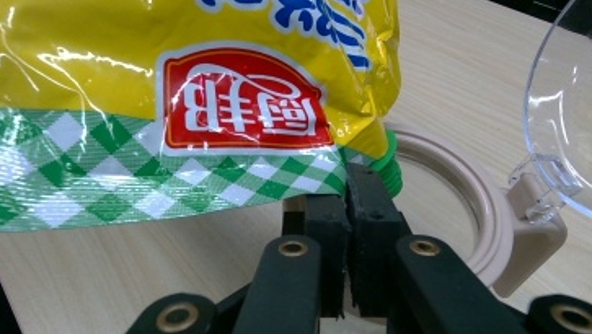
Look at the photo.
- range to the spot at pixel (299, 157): 89 mm
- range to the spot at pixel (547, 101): 122 mm
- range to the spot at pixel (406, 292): 65 mm
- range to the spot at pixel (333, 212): 80 mm
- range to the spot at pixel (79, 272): 200 mm
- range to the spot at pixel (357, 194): 84 mm
